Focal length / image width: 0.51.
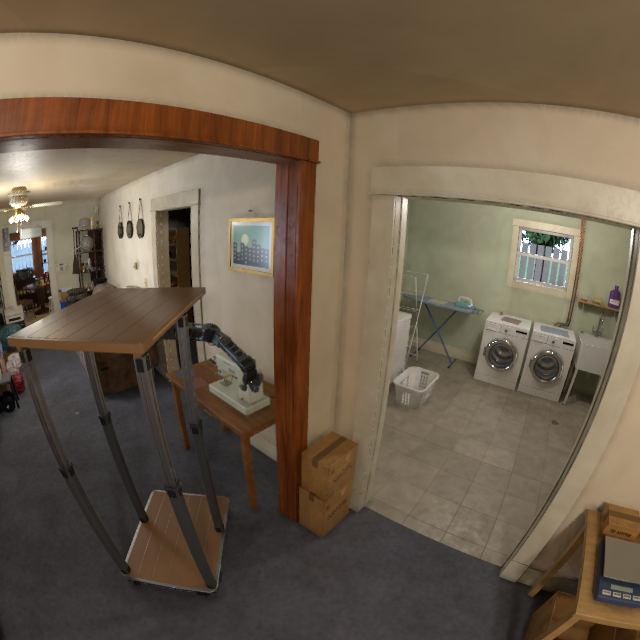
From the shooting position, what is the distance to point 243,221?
2112 millimetres

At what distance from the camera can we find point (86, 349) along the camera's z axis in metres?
0.769

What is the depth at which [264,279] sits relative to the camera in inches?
83.52

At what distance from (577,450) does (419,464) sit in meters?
1.592

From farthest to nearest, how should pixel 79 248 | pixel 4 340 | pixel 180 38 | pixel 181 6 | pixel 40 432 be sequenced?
pixel 79 248 > pixel 4 340 > pixel 40 432 > pixel 180 38 > pixel 181 6

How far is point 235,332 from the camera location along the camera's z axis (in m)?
2.471

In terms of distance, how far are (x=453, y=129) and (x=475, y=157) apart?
0.164 metres

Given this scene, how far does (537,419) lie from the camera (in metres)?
2.997

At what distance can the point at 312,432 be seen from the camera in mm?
1817

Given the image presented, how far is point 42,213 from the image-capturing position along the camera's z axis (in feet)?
13.056

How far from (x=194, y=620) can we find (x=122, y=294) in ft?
5.744

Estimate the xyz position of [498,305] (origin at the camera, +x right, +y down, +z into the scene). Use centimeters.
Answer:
(253.9, -20.6, 412.4)

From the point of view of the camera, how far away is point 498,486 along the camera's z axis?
212.9 cm

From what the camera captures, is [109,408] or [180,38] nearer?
[180,38]

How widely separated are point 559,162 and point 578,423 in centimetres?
337.2

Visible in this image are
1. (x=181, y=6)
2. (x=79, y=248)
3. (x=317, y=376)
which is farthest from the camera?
(x=79, y=248)

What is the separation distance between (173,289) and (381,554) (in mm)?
1960

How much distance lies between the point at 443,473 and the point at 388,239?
2.004 m

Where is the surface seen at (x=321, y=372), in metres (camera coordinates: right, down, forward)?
(0.008, 0.286, 1.749)

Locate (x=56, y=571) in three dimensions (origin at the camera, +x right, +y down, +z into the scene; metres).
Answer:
(-1.640, 1.565, 1.082)

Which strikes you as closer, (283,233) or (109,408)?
(283,233)

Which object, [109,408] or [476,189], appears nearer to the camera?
[476,189]

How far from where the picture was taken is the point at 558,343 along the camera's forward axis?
10.446ft
